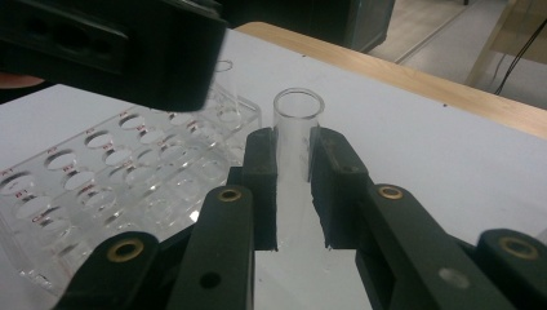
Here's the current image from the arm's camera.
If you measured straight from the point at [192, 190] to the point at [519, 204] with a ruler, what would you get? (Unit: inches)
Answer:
Looks like 10.1 in.
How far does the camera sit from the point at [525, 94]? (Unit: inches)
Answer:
Roughly 61.4 in from the viewpoint.
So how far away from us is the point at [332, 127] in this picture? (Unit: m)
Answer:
Close to 0.296 m.
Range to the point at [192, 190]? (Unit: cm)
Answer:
It's about 19.2 cm away.
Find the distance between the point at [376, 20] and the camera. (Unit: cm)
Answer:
Roughly 164.1 cm.
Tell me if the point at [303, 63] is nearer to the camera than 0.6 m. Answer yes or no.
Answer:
Yes
